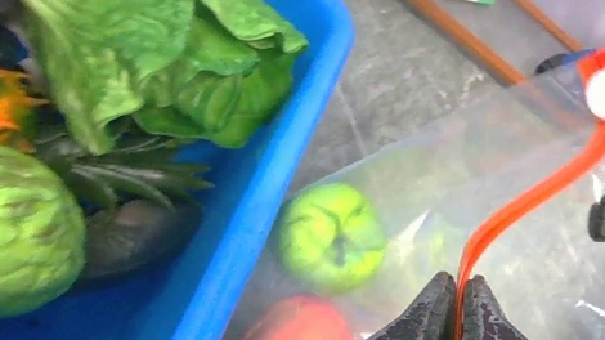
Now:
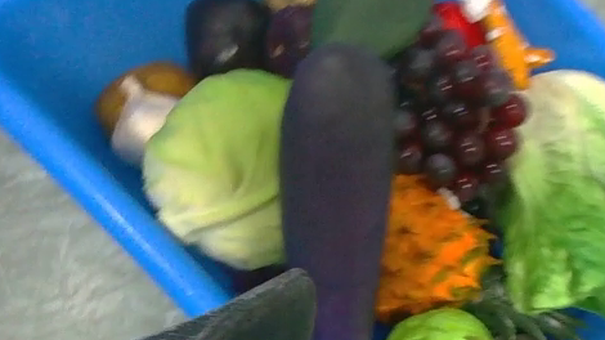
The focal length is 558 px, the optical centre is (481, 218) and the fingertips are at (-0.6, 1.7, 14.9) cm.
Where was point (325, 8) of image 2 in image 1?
out of view
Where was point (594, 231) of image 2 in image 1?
[136, 18]
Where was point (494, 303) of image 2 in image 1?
[66, 159]
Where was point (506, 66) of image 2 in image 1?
out of view
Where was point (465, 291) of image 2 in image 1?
[2, 138]
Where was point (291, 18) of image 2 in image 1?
out of view
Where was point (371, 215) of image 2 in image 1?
out of view
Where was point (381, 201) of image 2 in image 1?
out of view
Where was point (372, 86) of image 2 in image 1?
out of view
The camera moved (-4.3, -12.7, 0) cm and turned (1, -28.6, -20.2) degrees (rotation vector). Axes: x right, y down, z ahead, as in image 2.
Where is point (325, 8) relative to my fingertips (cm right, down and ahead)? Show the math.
Same point in image 1: out of view, so can't triangulate
Depth ≈ 29.2 cm
Right of the camera = (x - centre x) · depth / focal length = (325 - 481) · 29.2 / 558 = -8.2 cm
Down from the camera = (y - centre y) · depth / focal length = (8 - 218) · 29.2 / 558 = -11.0 cm
Offset = (right, down, depth) - fingertips = (-8.2, -11.0, 29.2) - (-0.6, 1.7, 14.9) = (-7.6, -12.7, 14.3) cm
Between the fingers? no
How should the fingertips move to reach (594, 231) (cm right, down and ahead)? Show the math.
Same point in image 1: (136, 18)
Lens distortion: small
With the camera's turn undone = (136, 18) rotated by (-1, 28.6, 20.2) degrees = (520, 5)
Shift in y = 5 - 231 = -226 px
Pixels from centre = 5 - 218 = -213 px
Depth = (focal length · move down - pixels from centre · move ahead) / shift = (558 · (-12.7) - (-213) · 0) / (-226) = (-7086.6 - 0) / (-226) = -7086.6 / (-226) = 31.4 cm
Right of the camera = (x - centre x) · depth / focal length = (594 - 481) · 31.4 / 558 = 6.4 cm
Down from the camera = (y - centre y) · depth / focal length = (231 - 218) · 31.4 / 558 = 0.7 cm
Offset = (right, down, depth) - fingertips = (6.4, 0.7, 31.4) - (-0.6, 1.7, 14.9) = (7.0, -1.0, 16.5) cm
Between the fingers? no
